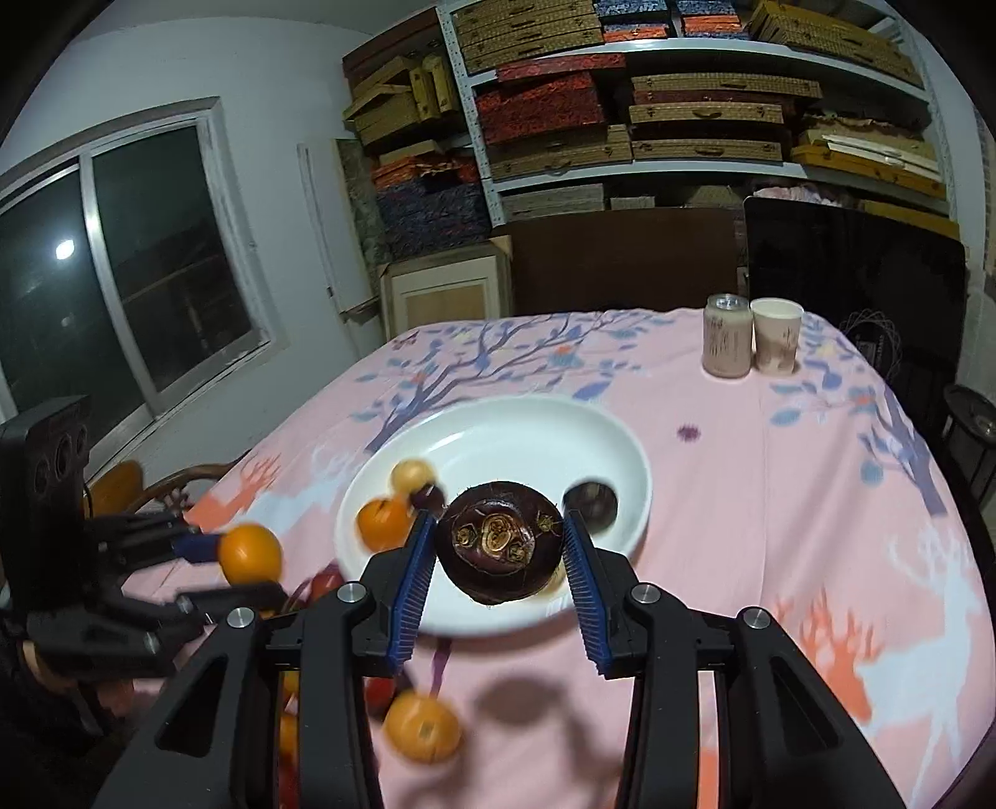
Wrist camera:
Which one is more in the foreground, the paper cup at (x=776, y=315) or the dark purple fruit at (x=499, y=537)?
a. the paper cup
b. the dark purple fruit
b
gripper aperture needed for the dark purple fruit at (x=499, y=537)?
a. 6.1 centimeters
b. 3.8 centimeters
b
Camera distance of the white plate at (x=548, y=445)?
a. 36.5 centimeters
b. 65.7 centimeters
a
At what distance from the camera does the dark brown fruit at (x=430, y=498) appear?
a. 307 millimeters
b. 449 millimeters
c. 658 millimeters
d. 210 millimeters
a
